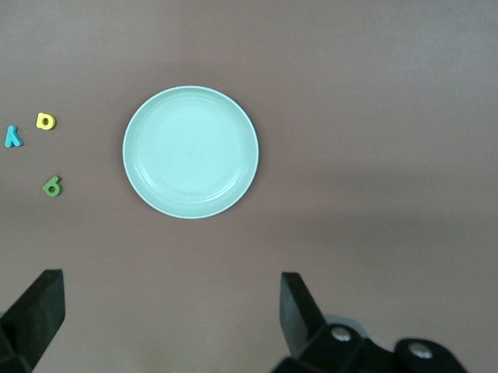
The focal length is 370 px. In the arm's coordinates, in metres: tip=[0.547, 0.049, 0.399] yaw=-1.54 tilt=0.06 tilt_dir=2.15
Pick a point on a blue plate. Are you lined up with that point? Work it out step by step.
Blue plate: pixel (190, 154)
Going straight down, the gripper lands at: (204, 147)
Offset right in the image ≈ -0.020 m
Offset up in the image ≈ -0.010 m
Image right, in the arm's axes = (cos(yaw), sin(yaw)) = (cos(-1.54), sin(-1.54)) = (0.031, -1.000)
Image up, in the arm's axes = (-sin(yaw), cos(yaw)) = (1.000, 0.031)
Move = offset right × image right + offset up × image up = -0.020 × (0.031, -1.000) + (-0.010) × (1.000, 0.031) = (-0.011, 0.020) m
Goal = tip + move = (0.547, 0.049) + (-0.011, 0.020) = (0.536, 0.069) m
Length of the move = √((-0.011)² + 0.020²) = 0.023 m
Lined up (within 0.02 m)? 0.023 ≥ 0.02, so no
